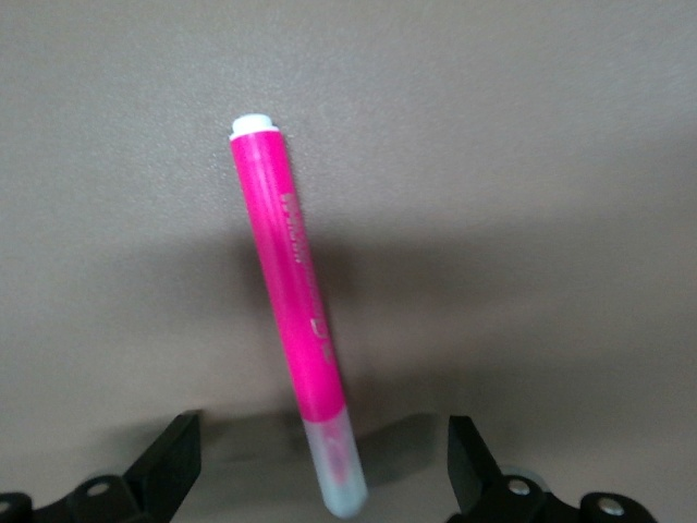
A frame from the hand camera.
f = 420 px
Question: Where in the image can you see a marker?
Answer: [289, 283]

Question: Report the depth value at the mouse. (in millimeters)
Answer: The camera can't see the mouse from here.

